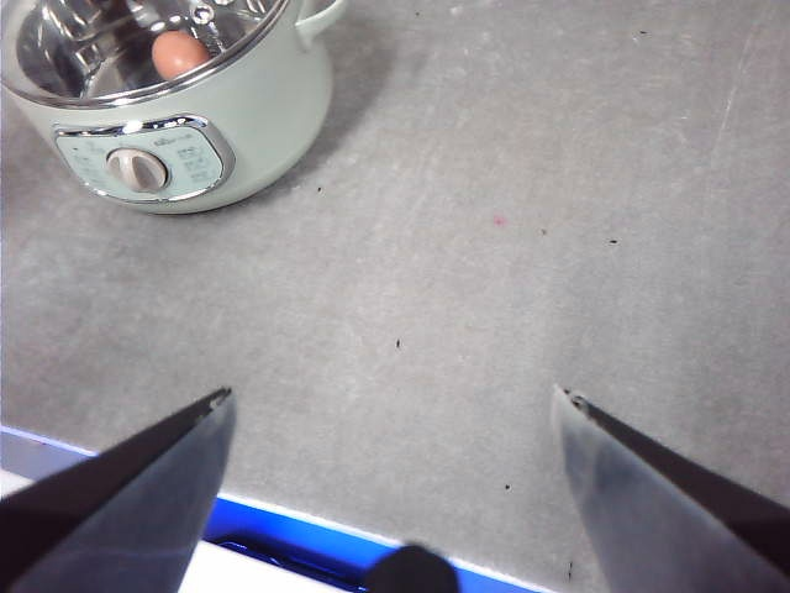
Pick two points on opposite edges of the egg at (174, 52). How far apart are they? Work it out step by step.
True span ≈ 4.0 cm
Endpoints: (153, 63), (197, 41)
Apparent span = sqrt((197 - 153)^2 + (63 - 41)^2) = 49 px
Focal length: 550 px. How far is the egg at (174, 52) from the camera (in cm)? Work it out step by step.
Depth = focal length * true span / apparent span = 550 * 4.0 / 49 = 44.9 cm
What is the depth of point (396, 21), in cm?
57.3
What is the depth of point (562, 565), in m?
0.334
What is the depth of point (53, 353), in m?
0.430
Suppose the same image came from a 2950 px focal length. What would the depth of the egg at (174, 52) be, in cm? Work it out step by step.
Depth = focal length * true span / apparent span = 2950 * 4.0 / 49 = 240.8 cm
